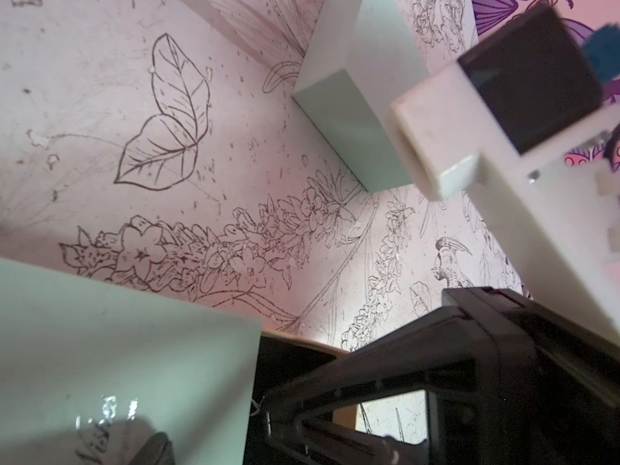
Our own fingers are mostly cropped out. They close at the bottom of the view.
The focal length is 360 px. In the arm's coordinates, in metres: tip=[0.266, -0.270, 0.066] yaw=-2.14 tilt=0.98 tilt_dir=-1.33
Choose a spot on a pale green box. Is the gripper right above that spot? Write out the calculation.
Pale green box: at (365, 63)
Going straight down, the gripper lands at: (222, 437)
Error right in the picture ≈ 0.088 m
Error up in the picture ≈ 0.162 m
Picture right, in the arm's axes = (cos(yaw), sin(yaw)) = (cos(-2.14), sin(-2.14)) = (-0.539, -0.842)
Picture up, in the arm's axes = (-sin(yaw), cos(yaw)) = (0.842, -0.539)
Move = error right * picture right + error up * picture up = 0.088 * (-0.539, -0.842) + 0.162 * (0.842, -0.539) = (0.089, -0.161) m
New position = tip + move = (0.266, -0.270) + (0.089, -0.161) = (0.355, -0.431) m
Distance to move = sqrt(0.089^2 + (-0.161)^2) = 0.184 m
Lined up (within 0.02 m)? 0.184 >= 0.02, so no
